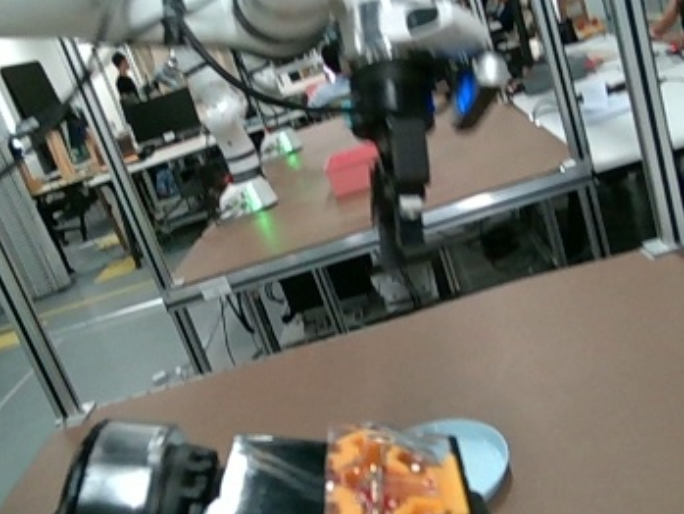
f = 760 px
I'm checking: point x=155, y=22 further than 1300 millimeters from the camera?
a) Yes
b) No
=> b)
Is point x=577, y=356 nearer to the point the photo was taken from than point x=522, y=140?
a) No
b) Yes
=> b)
Estimate the camera's range to point x=51, y=438.
a) 341 millimeters
b) 886 millimeters
c) 550 millimeters
d) 1428 millimeters
=> d)
I'd like the distance from the camera to point x=518, y=140.
a) 14313 millimeters
b) 2452 millimeters
c) 7949 millimeters
d) 4415 millimeters
=> b)
Estimate how far from the lens point x=404, y=414 is.
a) 336 millimeters
b) 1983 millimeters
c) 607 millimeters
d) 1097 millimeters
=> d)
